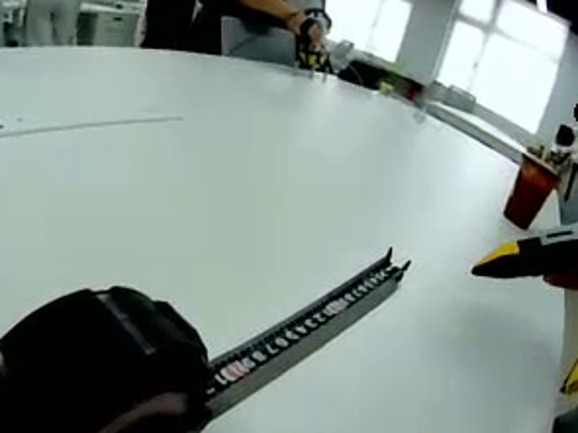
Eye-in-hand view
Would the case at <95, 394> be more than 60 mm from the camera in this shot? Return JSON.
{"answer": true}
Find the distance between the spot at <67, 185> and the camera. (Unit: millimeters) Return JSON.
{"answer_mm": 338}
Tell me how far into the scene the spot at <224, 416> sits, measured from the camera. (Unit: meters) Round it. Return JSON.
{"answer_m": 0.19}
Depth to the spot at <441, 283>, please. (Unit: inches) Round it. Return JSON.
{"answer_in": 16}
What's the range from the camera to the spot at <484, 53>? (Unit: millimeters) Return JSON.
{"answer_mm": 4844}
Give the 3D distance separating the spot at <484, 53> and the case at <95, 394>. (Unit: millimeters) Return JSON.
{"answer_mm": 5935}
